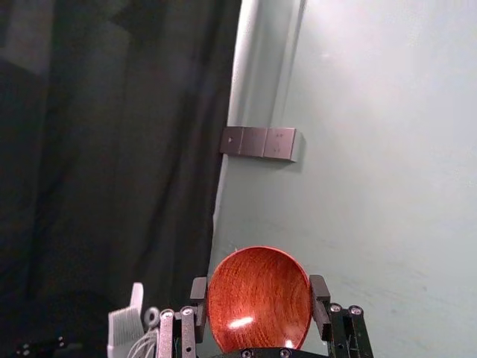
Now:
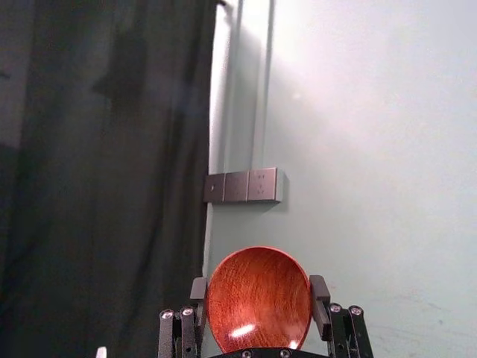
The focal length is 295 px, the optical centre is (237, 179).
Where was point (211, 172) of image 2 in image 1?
[229, 124]
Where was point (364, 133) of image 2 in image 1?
[388, 105]
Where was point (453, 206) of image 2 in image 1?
[461, 189]
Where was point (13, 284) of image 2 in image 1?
[44, 212]
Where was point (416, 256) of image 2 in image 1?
[415, 229]
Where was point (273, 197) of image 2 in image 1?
[289, 157]
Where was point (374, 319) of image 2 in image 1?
[365, 279]
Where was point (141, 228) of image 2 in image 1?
[159, 172]
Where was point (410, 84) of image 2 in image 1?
[447, 59]
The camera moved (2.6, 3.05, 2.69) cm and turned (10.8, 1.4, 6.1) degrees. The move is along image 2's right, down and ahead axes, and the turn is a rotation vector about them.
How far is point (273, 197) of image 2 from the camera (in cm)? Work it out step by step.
Match in image 1: (289, 157)
Lens distortion: small
Corrected for the turn = (289, 157) rotated by (-10.8, -1.4, -6.1) degrees = (282, 208)
Parallax in y = 208 − 197 = 11 px
Pixels from centre = 208 − 179 = 29 px
Depth = (focal length × move down − pixels from centre × move ahead) / parallax = (295 × 3.05 − 29 × 2.69) / 11 = (899.75 − 78.01) / 11 = 821.74 / 11 = 74.7 cm
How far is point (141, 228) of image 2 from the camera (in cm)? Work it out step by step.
Match in image 1: (159, 172)
Lens distortion: small
Corrected for the turn = (159, 172) rotated by (-10.8, -1.4, -6.1) degrees = (153, 237)
Parallax in x = 153 − 141 = 12 px
Pixels from centre = 153 − 237 = -84 px
Depth = (focal length × move right − pixels from centre × move ahead) / parallax = (295 × 2.6 − (-84) × 2.69) / 12 = (767 − (-225.96)) / 12 = 992.96 / 12 = 82.7 cm
